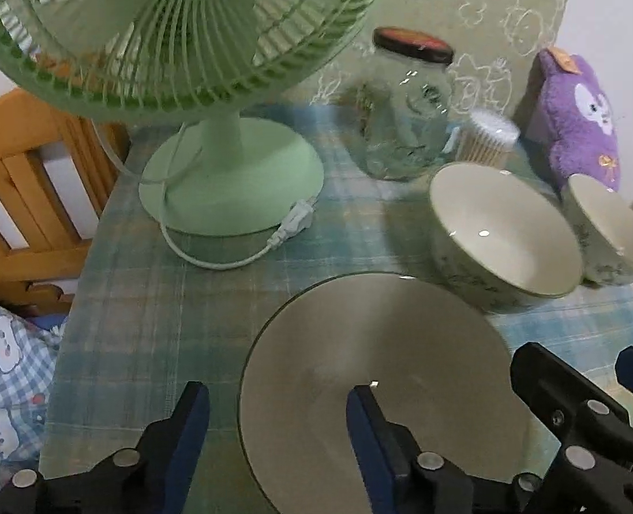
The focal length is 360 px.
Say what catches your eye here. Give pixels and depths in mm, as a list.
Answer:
- green fan (180, 0): 106 mm
- shallow grey-green bowl (388, 358): 168 mm
- large cream bowl (503, 243): 258 mm

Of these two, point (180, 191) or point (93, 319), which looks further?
point (180, 191)

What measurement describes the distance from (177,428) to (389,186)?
0.29 meters

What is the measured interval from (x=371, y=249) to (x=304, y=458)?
0.586ft

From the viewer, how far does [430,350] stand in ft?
0.54

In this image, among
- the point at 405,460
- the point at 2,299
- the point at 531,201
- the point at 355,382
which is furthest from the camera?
the point at 2,299

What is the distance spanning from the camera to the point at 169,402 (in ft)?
0.59

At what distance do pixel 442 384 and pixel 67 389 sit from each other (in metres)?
0.22

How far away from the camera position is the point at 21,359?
1.294 ft

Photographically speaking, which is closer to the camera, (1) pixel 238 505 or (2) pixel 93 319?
(1) pixel 238 505

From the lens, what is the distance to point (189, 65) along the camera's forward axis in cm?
13.8

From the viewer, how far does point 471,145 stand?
0.33m

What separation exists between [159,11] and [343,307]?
0.498 ft

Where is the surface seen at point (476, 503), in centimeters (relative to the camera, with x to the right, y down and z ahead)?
(3.9, 5.4, 6.1)

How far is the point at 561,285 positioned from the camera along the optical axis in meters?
0.20

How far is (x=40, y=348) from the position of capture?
1.291 feet

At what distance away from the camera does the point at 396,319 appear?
0.17 metres

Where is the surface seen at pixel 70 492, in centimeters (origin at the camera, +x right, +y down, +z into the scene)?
(-5.6, 5.4, 5.4)
